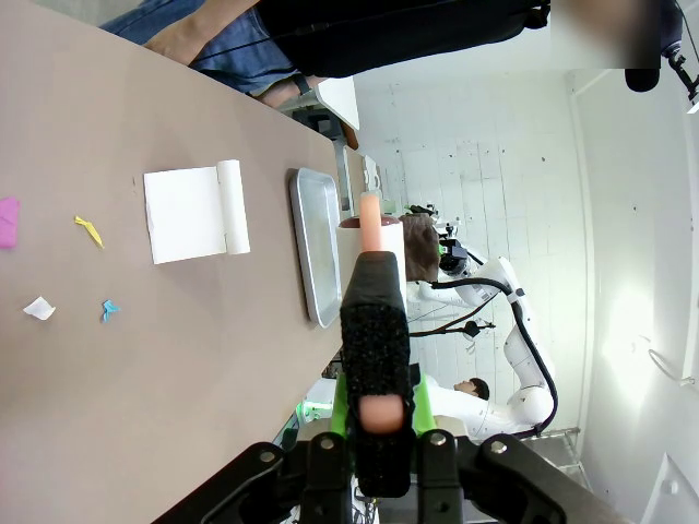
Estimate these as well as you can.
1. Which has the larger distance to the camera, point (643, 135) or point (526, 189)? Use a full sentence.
Of point (643, 135) and point (526, 189), the more remote from the camera is point (526, 189).
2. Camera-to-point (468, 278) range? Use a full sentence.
From where the picture was taken, point (468, 278) is about 1.11 meters away.
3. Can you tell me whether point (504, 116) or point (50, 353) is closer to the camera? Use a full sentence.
Comparing how far point (504, 116) and point (50, 353) are from the camera, the nearer is point (50, 353).
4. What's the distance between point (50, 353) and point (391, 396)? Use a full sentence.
The actual distance between point (50, 353) and point (391, 396) is close to 0.30 meters.
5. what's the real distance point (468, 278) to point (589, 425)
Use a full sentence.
The segment joining point (468, 278) and point (589, 425) has a length of 3.17 meters.
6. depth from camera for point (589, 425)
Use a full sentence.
The estimated depth of point (589, 425) from the camera is 3.11 meters.
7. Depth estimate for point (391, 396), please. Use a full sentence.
The range from the camera to point (391, 396) is 0.10 meters.
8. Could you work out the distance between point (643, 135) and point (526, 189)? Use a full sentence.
The direct distance between point (643, 135) and point (526, 189) works out to 1.38 meters.
